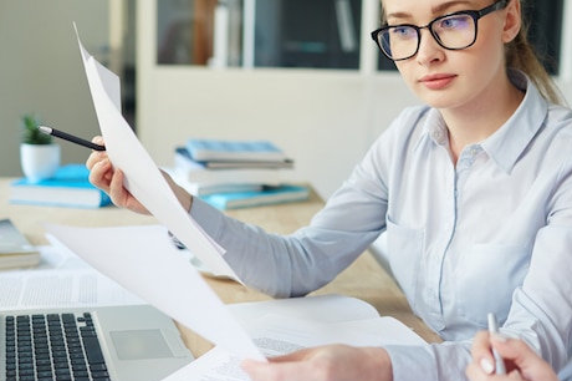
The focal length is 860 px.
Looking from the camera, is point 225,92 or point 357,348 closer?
point 357,348

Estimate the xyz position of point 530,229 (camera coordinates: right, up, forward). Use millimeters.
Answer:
(371, -59, 1289)

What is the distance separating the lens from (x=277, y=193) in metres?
2.37

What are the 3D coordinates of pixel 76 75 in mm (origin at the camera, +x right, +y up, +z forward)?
(-1069, 588, 4490)

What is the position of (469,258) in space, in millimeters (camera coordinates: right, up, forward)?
(291, -107, 1351)

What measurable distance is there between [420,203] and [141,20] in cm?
273

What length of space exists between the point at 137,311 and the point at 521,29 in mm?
795

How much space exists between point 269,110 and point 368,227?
2506 mm

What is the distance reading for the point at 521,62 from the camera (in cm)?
148

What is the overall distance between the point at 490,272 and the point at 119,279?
59 cm

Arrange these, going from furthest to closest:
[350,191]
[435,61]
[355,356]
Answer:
[350,191] → [435,61] → [355,356]

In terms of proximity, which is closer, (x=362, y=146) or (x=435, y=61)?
(x=435, y=61)

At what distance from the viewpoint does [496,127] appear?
55.6 inches

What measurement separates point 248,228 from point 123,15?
3299 mm

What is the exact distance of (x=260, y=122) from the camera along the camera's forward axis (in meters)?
4.04

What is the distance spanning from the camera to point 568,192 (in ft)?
4.05

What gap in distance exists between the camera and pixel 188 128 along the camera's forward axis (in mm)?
4017

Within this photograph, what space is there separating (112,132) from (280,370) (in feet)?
1.33

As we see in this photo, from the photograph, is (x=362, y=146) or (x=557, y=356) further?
(x=362, y=146)

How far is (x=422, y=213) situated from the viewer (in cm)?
145

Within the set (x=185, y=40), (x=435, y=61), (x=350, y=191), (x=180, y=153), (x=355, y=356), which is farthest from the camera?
(x=185, y=40)

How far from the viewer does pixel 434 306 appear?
140 cm

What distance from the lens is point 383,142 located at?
157 cm
